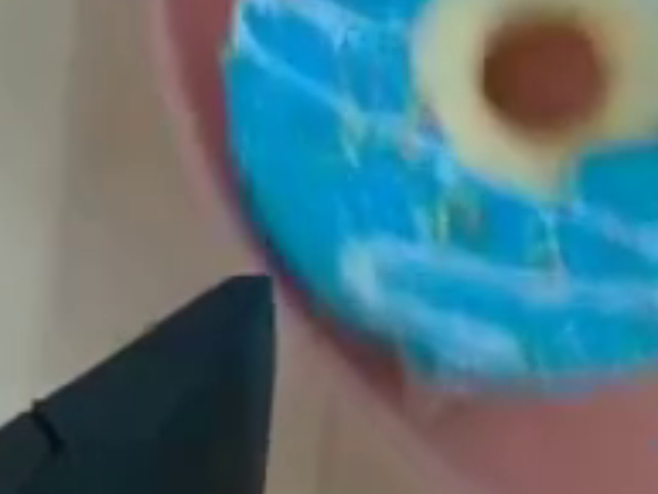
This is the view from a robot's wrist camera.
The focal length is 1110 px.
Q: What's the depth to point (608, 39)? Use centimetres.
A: 13 centimetres
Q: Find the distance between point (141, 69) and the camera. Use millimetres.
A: 173 millimetres
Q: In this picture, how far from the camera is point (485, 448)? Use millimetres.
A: 166 millimetres
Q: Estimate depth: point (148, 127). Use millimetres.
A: 172 millimetres
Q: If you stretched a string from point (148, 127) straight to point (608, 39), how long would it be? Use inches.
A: 3 inches
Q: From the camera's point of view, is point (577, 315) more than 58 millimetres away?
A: yep
